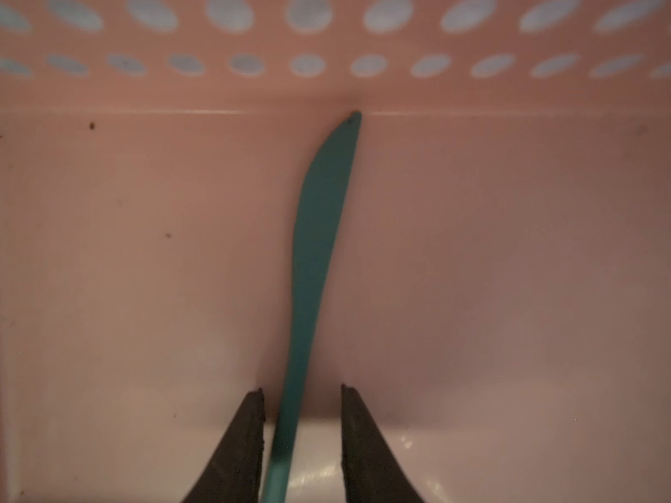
**With depth held fixed, what translation aligns the gripper with the teal knife @ 316,243 (inches)? Round it.**
right: 0 / up: 2

**What depth does the camera see the teal knife @ 316,243 at (inches)? Round it. Just the number.**
3

